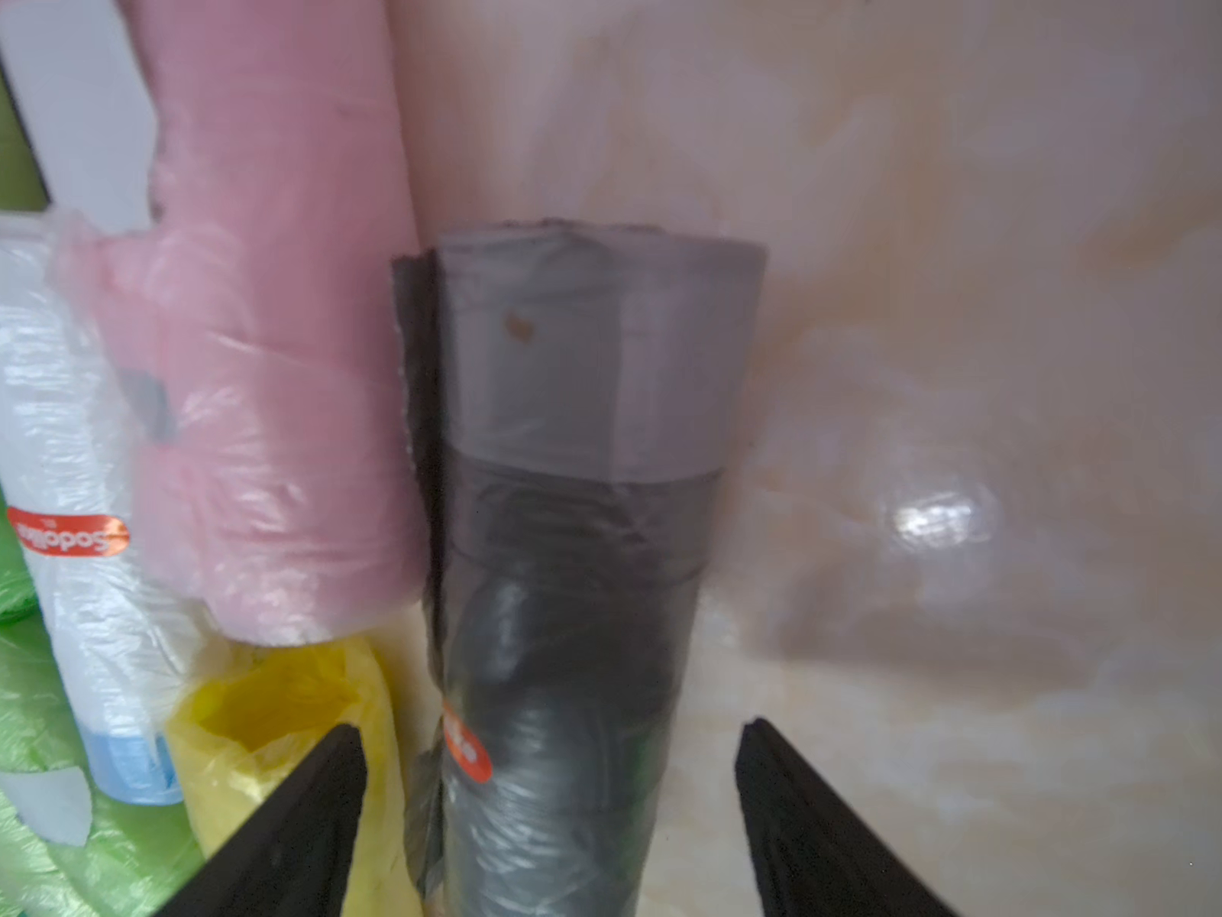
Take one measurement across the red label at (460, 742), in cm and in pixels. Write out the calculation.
Real span ≈ 1.3 cm
Edges: (443, 718), (488, 779)
Span in pixels = √((488 − 443)² + (779 − 718)²) = 76 px
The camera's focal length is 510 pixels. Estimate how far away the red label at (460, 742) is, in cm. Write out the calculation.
Depth = focal length × real span / span in pixels = 510 × 1.3 / 76 = 8.7 cm
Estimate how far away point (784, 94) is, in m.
0.08
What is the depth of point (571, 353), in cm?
6.2
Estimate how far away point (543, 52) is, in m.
0.09
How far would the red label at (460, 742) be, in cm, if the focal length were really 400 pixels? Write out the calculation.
Depth = focal length × real span / span in pixels = 400 × 1.3 / 76 = 6.8 cm
